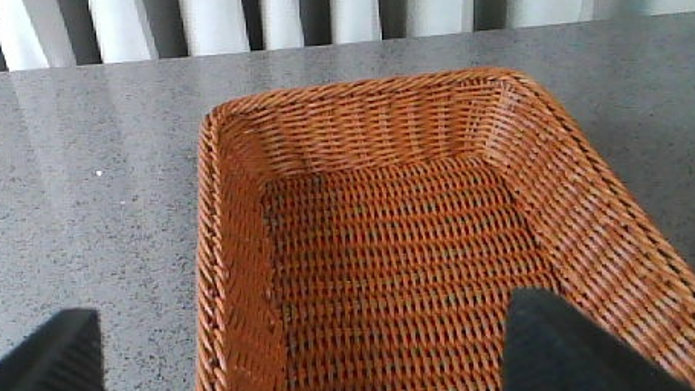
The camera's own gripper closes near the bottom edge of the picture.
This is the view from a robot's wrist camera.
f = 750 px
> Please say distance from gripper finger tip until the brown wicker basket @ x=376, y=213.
Estimated at 381 millimeters.
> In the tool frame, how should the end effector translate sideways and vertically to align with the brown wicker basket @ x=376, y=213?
The gripper should go 42 millimeters to the right and 135 millimeters down.
